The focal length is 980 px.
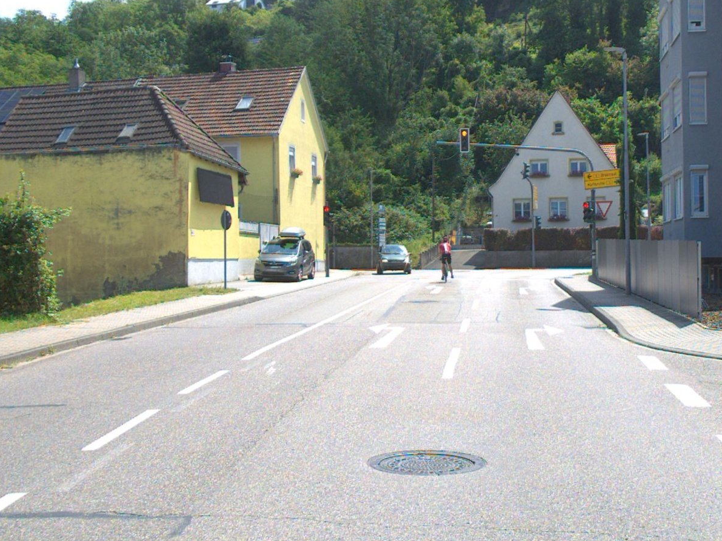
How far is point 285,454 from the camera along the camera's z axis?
730 centimetres

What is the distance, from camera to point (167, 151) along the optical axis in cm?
3437

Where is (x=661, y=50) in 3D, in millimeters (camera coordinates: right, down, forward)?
(10223, -7162, 32601)

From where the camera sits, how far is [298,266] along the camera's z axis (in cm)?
3881

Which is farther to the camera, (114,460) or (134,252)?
(134,252)

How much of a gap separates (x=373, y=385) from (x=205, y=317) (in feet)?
39.9

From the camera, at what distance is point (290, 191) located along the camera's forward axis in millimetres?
46134

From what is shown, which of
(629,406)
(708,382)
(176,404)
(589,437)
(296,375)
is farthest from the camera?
(296,375)

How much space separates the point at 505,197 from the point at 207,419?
201ft

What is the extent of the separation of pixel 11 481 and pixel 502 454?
3424 mm

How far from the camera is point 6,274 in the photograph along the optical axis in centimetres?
1875

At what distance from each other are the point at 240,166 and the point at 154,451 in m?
32.0

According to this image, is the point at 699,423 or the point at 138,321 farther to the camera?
the point at 138,321

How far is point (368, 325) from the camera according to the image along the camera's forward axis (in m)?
19.1

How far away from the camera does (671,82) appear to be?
29372mm

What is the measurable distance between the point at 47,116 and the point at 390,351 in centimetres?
2797

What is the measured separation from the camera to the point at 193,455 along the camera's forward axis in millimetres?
7352

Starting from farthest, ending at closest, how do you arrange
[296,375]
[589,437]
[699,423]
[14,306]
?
[14,306]
[296,375]
[699,423]
[589,437]

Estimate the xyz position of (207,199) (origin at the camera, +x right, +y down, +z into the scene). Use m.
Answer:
(-5.36, -2.40, 34.71)

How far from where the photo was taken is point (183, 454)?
7.51 metres

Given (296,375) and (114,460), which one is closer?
(114,460)

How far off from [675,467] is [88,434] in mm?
4740

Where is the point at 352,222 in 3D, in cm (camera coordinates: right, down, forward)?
(-59, -327, 6892)
